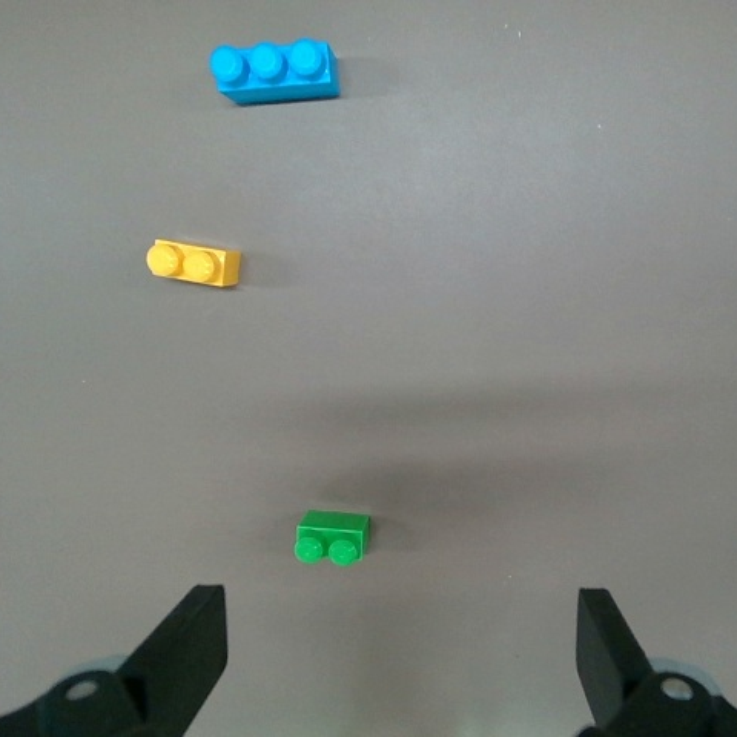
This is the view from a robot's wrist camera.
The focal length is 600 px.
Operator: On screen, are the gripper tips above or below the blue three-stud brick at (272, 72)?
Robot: The gripper tips appear below the blue three-stud brick at (272, 72) in the 2D image.
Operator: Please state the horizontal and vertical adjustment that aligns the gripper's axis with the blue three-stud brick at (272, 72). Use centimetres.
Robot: The sideways and vertical offset from the gripper's axis to the blue three-stud brick at (272, 72) is 12.5 centimetres to the left and 27.5 centimetres up.
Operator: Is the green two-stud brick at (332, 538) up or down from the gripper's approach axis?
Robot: To aim directly at the green two-stud brick at (332, 538), the end effector must shift, in its own frame, down.
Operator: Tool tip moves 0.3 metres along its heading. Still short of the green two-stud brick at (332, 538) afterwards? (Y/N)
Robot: Y
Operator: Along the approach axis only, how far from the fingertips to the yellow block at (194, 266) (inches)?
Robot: I'd say 13.7 inches.
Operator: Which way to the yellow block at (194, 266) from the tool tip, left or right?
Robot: Left, as far as I can tell.
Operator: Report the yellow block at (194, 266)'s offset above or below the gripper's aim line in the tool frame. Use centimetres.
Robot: The TCP, moving up or down in gripper coordinates to center on the yellow block at (194, 266), needs to go 12.4 centimetres up.
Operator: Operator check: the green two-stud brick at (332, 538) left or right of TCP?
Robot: Left, that's it.
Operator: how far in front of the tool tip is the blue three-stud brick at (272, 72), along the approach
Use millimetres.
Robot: The blue three-stud brick at (272, 72) is 331 millimetres ahead.
